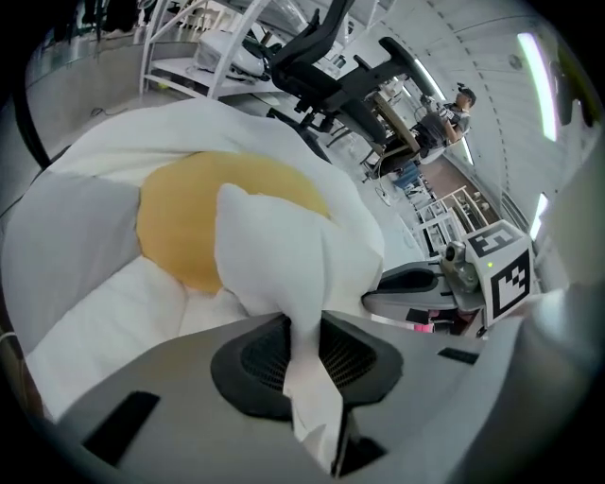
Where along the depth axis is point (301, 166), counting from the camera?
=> 37.9 cm or so.
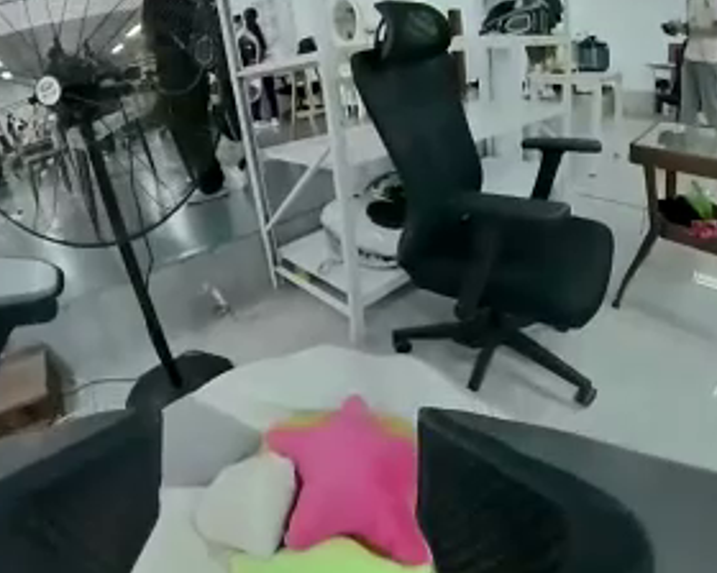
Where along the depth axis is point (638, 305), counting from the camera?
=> 151.0 cm or so.
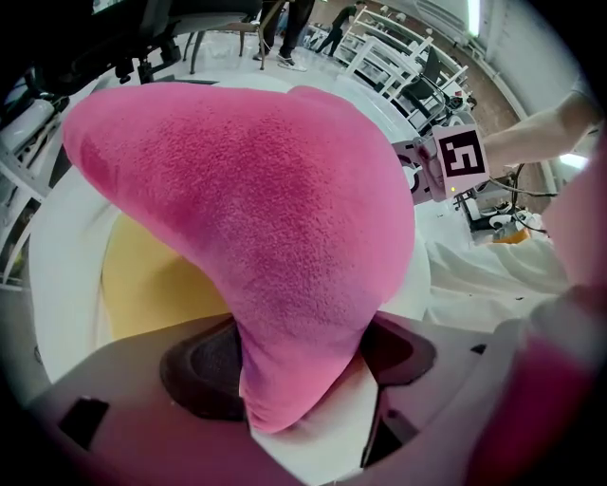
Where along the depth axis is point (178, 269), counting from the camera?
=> 12.9 cm or so.
